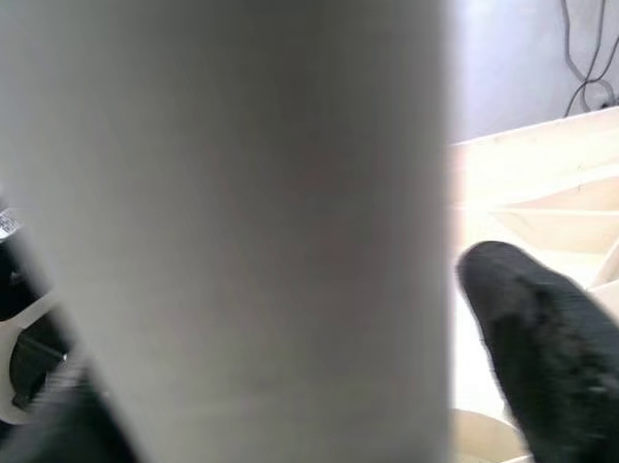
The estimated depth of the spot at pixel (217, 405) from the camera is 66 mm.
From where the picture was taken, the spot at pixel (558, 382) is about 64 mm away.
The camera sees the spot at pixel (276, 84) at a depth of 51 mm.
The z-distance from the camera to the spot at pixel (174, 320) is 61 mm.
